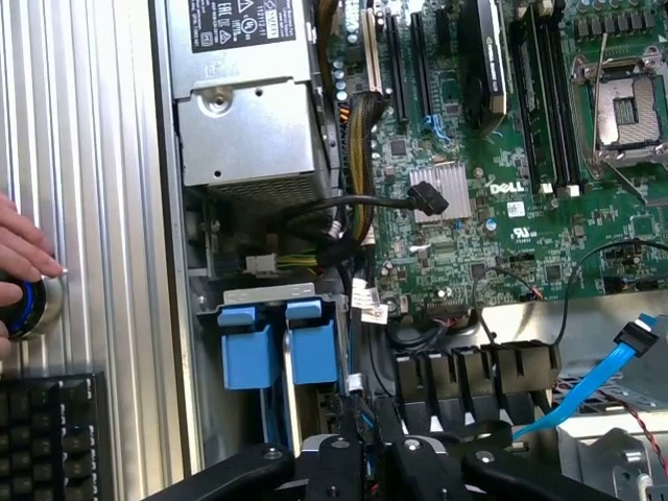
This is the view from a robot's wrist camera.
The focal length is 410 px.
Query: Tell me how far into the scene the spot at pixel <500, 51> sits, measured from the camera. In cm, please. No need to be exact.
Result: 27 centimeters.
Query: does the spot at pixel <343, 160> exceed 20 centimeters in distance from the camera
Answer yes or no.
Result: Yes.
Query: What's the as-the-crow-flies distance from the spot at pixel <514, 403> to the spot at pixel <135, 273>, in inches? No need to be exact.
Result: 13 inches.
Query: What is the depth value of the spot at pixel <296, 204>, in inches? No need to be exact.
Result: 10 inches.
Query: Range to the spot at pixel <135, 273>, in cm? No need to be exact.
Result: 37 centimeters.
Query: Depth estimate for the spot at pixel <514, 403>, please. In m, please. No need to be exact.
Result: 0.25 meters.
